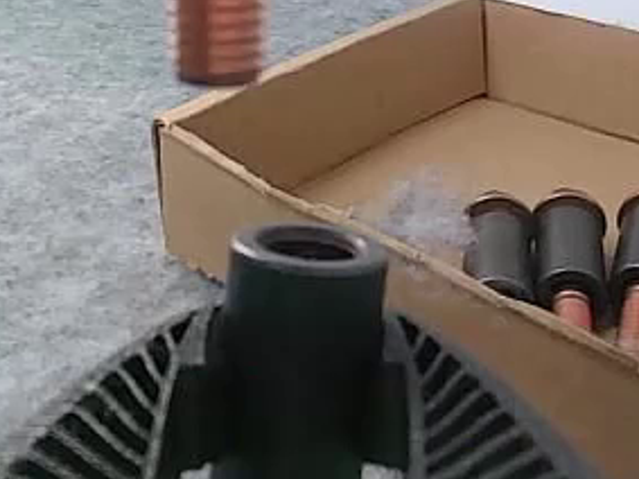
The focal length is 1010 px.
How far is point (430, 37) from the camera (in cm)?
34.0
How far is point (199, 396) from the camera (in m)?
0.113
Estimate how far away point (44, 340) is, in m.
0.249
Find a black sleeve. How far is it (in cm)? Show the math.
Position in the image: (292, 453)
Endpoints: (208, 390), (381, 394)
Size in the image = √((381 − 208)² + (394 − 390)²) = 173 px
True size ≈ 2.0 cm
Depth = focal length × true size / size in the image = 1010 × 2.0 / 173 = 11.7 cm
